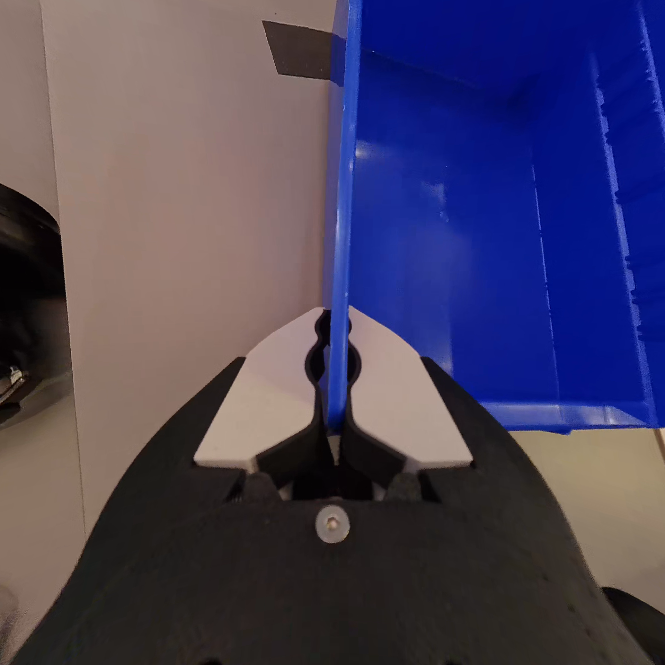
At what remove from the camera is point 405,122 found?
0.22 metres

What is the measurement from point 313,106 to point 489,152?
15.1 centimetres

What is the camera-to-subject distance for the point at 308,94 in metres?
0.22

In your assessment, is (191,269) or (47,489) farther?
(47,489)

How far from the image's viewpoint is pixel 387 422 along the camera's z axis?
0.236 ft

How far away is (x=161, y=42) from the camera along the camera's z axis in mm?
192

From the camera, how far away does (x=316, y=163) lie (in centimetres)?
20.8

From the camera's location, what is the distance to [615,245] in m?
0.19

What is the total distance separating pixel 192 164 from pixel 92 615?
215 mm

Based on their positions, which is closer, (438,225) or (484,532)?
(484,532)

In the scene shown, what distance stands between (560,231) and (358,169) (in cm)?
16.7

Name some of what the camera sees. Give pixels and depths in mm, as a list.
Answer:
- blue plastic bin [450,251]: 213 mm

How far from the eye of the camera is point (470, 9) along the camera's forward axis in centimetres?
19.8

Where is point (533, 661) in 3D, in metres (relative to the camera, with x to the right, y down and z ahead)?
(0.026, 0.043, 0.036)

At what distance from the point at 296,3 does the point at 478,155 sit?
19.6 centimetres

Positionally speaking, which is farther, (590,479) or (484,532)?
(590,479)

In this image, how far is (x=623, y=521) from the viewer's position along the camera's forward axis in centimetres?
22.1

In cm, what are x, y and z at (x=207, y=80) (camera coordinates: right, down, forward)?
(-8.8, -17.7, 19.6)
